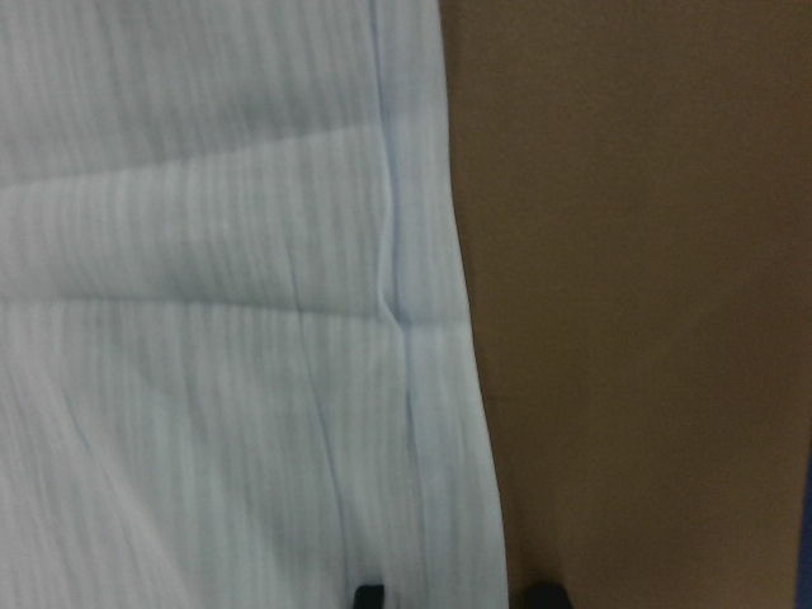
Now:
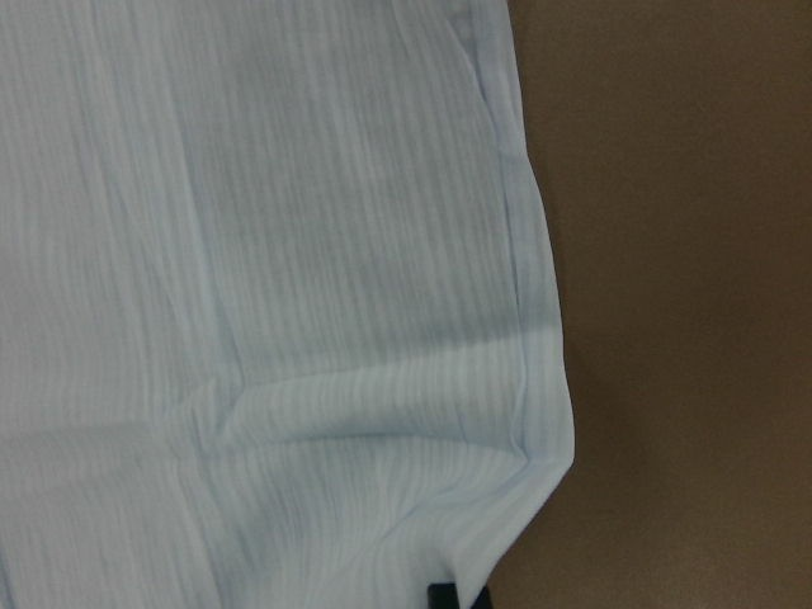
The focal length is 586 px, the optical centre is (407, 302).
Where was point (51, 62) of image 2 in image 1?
out of view
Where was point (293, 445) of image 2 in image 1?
[20, 300]
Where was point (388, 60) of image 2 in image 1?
out of view
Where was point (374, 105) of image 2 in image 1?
out of view
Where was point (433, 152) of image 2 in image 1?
out of view
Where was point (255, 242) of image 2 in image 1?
out of view
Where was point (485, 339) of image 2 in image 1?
[326, 127]
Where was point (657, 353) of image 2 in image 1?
[591, 156]
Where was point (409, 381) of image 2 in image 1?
[204, 195]
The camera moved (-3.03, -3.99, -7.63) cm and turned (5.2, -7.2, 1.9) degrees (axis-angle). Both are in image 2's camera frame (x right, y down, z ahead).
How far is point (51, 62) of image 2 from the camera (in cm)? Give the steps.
Match in image 1: out of view, so can't triangulate
Depth ≈ 23.5 cm
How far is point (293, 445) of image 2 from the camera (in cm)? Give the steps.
Match in image 1: (20, 300)
Lens distortion: small
Corrected for the turn = (20, 300) rotated by (-5.2, 7.2, -1.9) degrees = (118, 363)
Parallax in x = 118 − 293 = -175 px
Pixels from centre = 118 − 407 = -289 px
Depth = (focal length × move right − pixels from centre × move ahead) ÷ parallax = (586 × (-3.03) − (-289) × (-7.63)) ÷ (-175) = (-1775.58 − 2205.07) ÷ (-175) = -3980.65 ÷ (-175) = 22.7 cm
